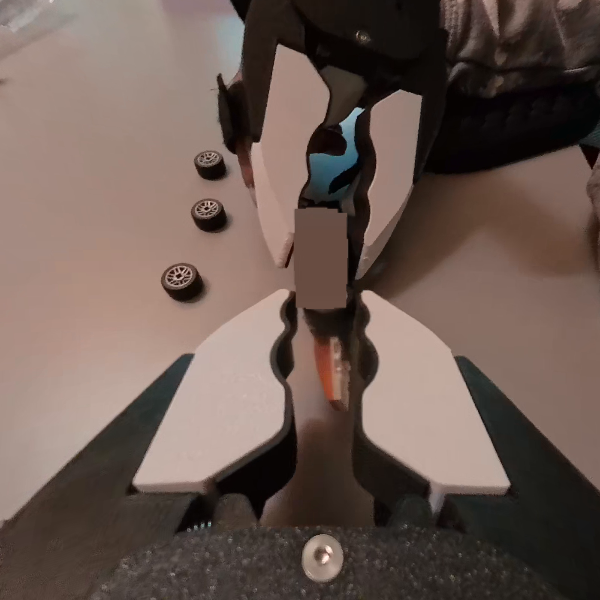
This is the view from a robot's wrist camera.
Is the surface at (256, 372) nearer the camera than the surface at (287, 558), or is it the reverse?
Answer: the surface at (287, 558)
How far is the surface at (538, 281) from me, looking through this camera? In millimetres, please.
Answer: 194 millimetres
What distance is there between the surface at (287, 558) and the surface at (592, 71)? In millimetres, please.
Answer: 373 millimetres
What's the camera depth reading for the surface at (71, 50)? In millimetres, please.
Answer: 395 millimetres
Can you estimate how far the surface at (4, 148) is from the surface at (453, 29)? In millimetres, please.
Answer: 340 millimetres
